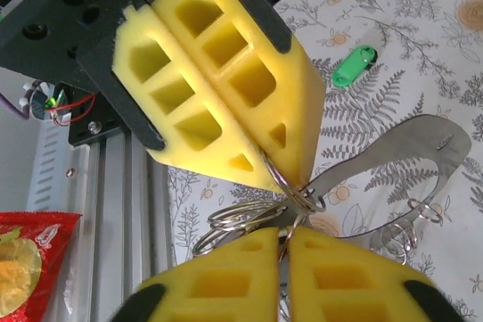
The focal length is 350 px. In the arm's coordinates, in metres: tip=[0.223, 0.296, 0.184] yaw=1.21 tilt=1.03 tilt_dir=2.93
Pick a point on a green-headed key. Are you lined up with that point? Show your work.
Green-headed key: at (355, 66)
Spot straight below the gripper: (344, 297)
Error right in the image ≈ 0.033 m
Error up in the image ≈ 0.185 m
Image right, in the arm's axes = (cos(yaw), sin(yaw)) = (cos(1.21), sin(1.21)) = (0.353, 0.936)
Image up, in the arm's axes = (-sin(yaw), cos(yaw)) = (-0.936, 0.353)
Move = error right · image right + error up · image up = 0.033 · (0.353, 0.936) + 0.185 · (-0.936, 0.353) = (-0.162, 0.096) m
Goal = tip + move = (0.223, 0.296) + (-0.162, 0.096) = (0.061, 0.392) m
Length of the move = √((-0.162)² + 0.096²) = 0.188 m
Lined up (within 0.02 m)? 0.188 ≥ 0.02, so no
